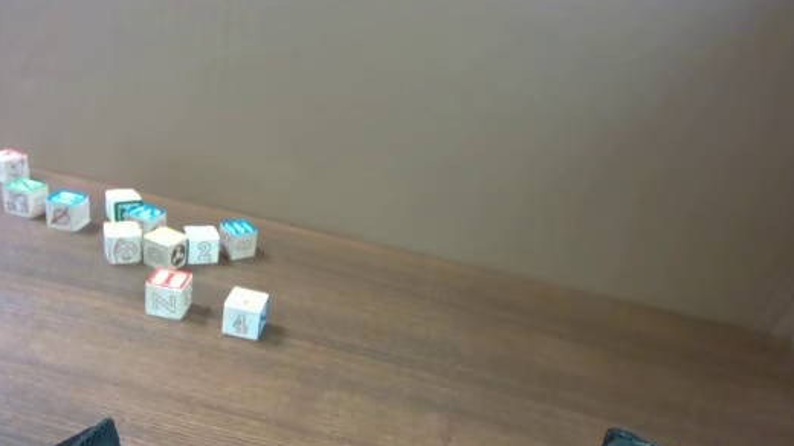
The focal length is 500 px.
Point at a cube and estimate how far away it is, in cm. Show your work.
Position in the image: (246, 304)
Edge pixels: (240, 336), (250, 291)
Apparent size = sqrt((250 - 240)^2 + (336 - 291)^2) = 46 px
Physical size: about 3.7 cm
Distance = focal length * physical size / apparent size = 500 * 3.7 / 46 = 40.2 cm
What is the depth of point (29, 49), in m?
0.570
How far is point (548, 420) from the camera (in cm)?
39.1
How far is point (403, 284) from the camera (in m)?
0.546
